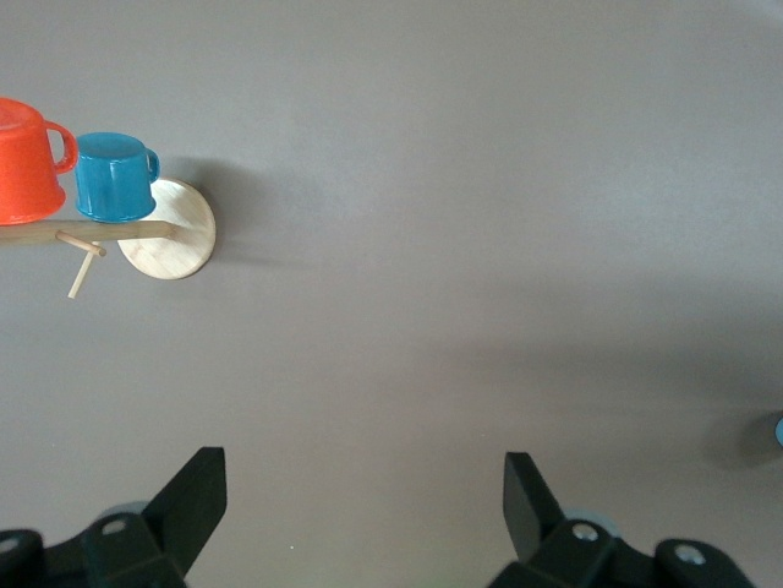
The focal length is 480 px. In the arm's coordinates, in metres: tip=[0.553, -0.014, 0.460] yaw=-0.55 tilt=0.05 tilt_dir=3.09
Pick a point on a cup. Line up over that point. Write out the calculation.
Cup: pixel (118, 168)
Going straight down, the gripper lands at: (402, 307)
Offset right in the picture ≈ -0.272 m
Offset up in the picture ≈ 0.162 m
Picture right, in the arm's axes = (cos(yaw), sin(yaw)) = (cos(-0.55), sin(-0.55)) = (0.853, -0.523)
Picture up, in the arm's axes = (-sin(yaw), cos(yaw)) = (0.523, 0.853)
Move = offset right * picture right + offset up * picture up = -0.272 * (0.853, -0.523) + 0.162 * (0.523, 0.853) = (-0.147, 0.280) m
Target = tip + move = (0.553, -0.014) + (-0.147, 0.280) = (0.406, 0.266) m
Distance to move = sqrt((-0.147)^2 + 0.280^2) = 0.316 m
Lined up before the move (within 0.02 m)? 0.316 >= 0.02, so no
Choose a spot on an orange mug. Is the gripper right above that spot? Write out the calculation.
Orange mug: pixel (31, 192)
Going straight down, the gripper lands at: (402, 307)
Offset right in the picture ≈ -0.260 m
Offset up in the picture ≈ 0.124 m
Picture right, in the arm's axes = (cos(yaw), sin(yaw)) = (cos(-0.55), sin(-0.55)) = (0.853, -0.523)
Picture up, in the arm's axes = (-sin(yaw), cos(yaw)) = (0.523, 0.853)
Move = offset right * picture right + offset up * picture up = -0.260 * (0.853, -0.523) + 0.124 * (0.523, 0.853) = (-0.157, 0.242) m
Target = tip + move = (0.553, -0.014) + (-0.157, 0.242) = (0.396, 0.228) m
Distance to move = sqrt((-0.157)^2 + 0.242^2) = 0.288 m
Lined up (within 0.02 m)? 0.288 >= 0.02, so no
